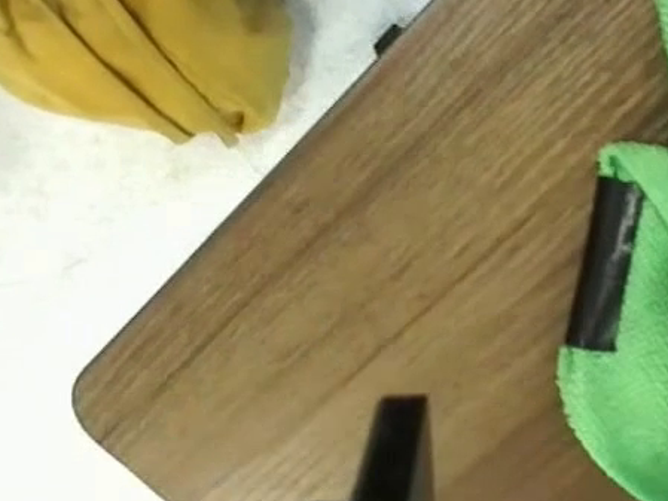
Question: what's the real distance pixel [43, 235] to pixel [665, 333]
A. 29 cm
B. 44 cm
C. 65 cm
D. 96 cm
Answer: D. 96 cm

Question: Is pixel [488, 247] at less than 20 cm from the camera?
A. Yes
B. No
Answer: B. No

Question: Please compute the straight-line distance between pixel [572, 283] and pixel [238, 373].
A. 5 cm
B. 3 cm
C. 11 cm
D. 1 cm
Answer: C. 11 cm

Question: Please report the distance between the lens and pixel [238, 373].
A. 17 cm
B. 35 cm
C. 9 cm
Answer: B. 35 cm

Question: Need depth of pixel [223, 127] from the camera.
A. 349 cm
B. 229 cm
C. 151 cm
D. 99 cm
Answer: D. 99 cm

Question: What's the depth of pixel [43, 235] in this frame?
A. 118 cm
B. 39 cm
C. 206 cm
D. 67 cm
Answer: A. 118 cm

Question: Give the depth of pixel [235, 477] relative to the camera.
A. 36 cm
B. 57 cm
Answer: A. 36 cm

Question: At what distance from the camera does pixel [572, 283] appear?
A. 31 cm
B. 21 cm
Answer: A. 31 cm

